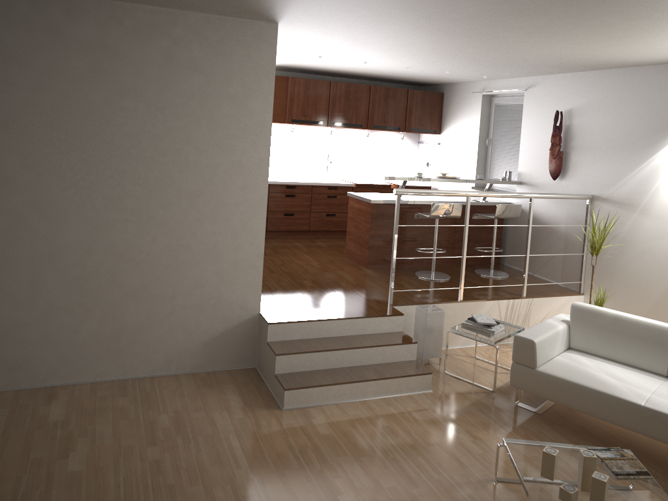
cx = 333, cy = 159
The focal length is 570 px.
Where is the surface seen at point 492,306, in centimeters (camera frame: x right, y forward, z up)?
(154, 557, -144)

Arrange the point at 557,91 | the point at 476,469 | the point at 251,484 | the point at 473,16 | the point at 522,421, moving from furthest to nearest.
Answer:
the point at 557,91
the point at 522,421
the point at 473,16
the point at 476,469
the point at 251,484

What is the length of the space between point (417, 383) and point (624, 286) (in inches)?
99.0

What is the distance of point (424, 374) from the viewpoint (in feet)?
14.5

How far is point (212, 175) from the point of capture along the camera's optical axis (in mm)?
4457

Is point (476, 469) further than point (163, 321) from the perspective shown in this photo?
No

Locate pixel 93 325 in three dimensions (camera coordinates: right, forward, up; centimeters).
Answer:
(-177, 421, -123)

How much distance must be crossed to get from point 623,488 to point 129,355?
3.34 metres

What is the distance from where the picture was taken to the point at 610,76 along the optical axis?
5.82 meters

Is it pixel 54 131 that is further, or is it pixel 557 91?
pixel 557 91

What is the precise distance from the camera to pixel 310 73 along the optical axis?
835 cm

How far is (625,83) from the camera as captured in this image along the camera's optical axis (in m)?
5.65

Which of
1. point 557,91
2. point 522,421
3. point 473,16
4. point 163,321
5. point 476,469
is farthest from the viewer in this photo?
point 557,91

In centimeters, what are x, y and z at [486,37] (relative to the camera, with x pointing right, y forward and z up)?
(121, 454, 97)

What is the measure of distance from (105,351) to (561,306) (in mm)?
4374

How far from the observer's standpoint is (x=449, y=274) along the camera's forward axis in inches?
255

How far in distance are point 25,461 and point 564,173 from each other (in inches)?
218

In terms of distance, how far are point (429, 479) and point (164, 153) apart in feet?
9.26

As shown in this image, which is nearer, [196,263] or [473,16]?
[473,16]

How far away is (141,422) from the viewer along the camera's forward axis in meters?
3.72

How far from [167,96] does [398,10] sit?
72.0 inches

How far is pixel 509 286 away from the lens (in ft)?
18.6

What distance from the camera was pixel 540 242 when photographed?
21.8 ft
